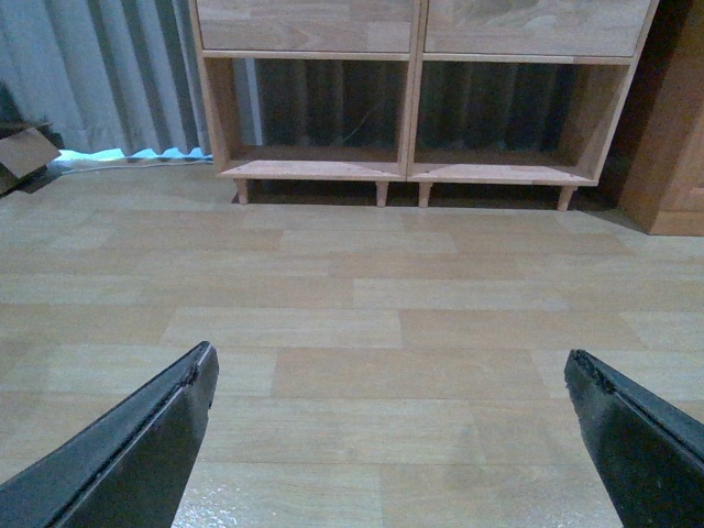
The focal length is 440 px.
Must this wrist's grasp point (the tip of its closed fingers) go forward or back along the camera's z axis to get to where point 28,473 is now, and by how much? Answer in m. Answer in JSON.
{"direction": "back", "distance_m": 0.038}

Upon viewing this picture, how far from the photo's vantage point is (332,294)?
99.9 cm

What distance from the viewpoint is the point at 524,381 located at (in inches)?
30.90

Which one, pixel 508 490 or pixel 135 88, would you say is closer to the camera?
pixel 508 490

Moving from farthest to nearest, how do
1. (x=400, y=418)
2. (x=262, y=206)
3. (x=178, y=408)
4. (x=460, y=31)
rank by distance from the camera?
1. (x=262, y=206)
2. (x=460, y=31)
3. (x=400, y=418)
4. (x=178, y=408)

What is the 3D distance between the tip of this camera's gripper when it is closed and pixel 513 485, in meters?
0.627

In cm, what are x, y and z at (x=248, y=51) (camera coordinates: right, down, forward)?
(-27.9, -58.6, 117.3)

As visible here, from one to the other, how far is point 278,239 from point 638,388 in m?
1.161

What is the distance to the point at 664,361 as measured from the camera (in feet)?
2.723

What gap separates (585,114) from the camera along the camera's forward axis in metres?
1.409

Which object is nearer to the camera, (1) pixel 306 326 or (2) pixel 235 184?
(1) pixel 306 326

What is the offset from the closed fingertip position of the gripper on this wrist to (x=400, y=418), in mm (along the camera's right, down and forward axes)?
(72, 223, 615)

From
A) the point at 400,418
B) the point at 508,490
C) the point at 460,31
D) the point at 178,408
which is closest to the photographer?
the point at 178,408

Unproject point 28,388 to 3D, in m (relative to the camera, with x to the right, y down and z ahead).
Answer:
(-0.554, 0.205, 0.744)

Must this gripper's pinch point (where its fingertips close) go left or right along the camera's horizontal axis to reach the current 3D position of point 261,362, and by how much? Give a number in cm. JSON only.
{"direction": "left", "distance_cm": 17.6}

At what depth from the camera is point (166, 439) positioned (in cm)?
7.9

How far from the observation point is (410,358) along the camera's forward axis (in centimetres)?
83.3

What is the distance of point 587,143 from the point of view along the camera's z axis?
4.630ft

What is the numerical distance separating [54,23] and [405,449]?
172.9 centimetres

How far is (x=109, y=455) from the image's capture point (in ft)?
0.218

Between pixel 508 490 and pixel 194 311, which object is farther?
pixel 194 311

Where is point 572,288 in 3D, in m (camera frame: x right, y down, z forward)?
(0.523, 0.046, 1.035)

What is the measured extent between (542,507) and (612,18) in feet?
3.824

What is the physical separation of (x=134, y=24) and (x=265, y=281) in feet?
3.649

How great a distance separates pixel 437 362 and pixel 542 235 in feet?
2.141

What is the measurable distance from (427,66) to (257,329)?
43.69 inches

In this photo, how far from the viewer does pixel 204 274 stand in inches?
41.35
